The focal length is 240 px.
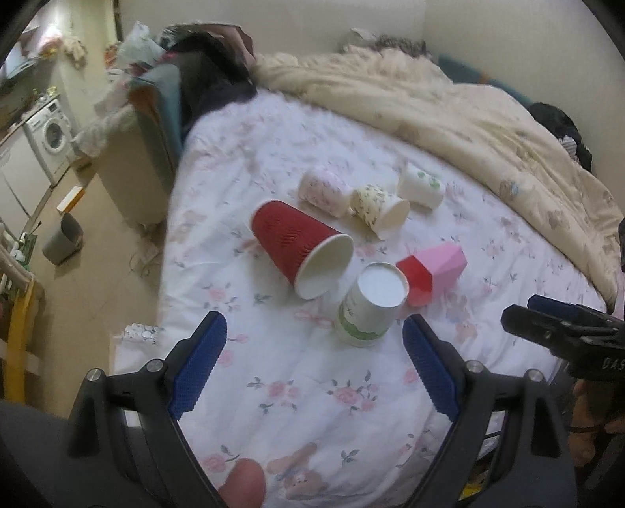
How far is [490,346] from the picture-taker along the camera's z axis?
0.245m

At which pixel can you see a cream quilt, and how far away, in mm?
(451, 103), 667 mm

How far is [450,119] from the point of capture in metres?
0.527

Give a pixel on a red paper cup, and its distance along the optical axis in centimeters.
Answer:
(301,243), 25.1 centimeters

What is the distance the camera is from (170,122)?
1.334 ft

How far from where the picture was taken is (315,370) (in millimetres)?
237

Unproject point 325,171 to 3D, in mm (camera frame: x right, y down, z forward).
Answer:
(19, -124, 352)

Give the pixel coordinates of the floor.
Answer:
(92, 249)

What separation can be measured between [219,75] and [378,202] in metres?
0.971

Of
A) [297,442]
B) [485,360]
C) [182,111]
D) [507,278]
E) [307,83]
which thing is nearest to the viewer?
[297,442]

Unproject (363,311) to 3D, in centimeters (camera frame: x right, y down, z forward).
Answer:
(4.8, 5.4, 21.8)

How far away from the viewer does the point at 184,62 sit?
457 millimetres

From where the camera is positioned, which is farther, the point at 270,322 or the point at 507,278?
the point at 507,278

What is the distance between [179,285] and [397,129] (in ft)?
1.911

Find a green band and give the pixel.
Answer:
(357, 333)

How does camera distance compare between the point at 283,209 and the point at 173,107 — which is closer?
the point at 283,209

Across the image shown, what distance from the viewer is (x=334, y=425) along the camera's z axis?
19.7 centimetres

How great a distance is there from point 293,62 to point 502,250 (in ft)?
3.624

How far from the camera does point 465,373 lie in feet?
0.206

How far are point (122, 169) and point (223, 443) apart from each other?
842 mm

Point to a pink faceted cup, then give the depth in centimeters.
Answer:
(433, 269), 25.4 centimeters

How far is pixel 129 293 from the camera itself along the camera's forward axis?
0.772m
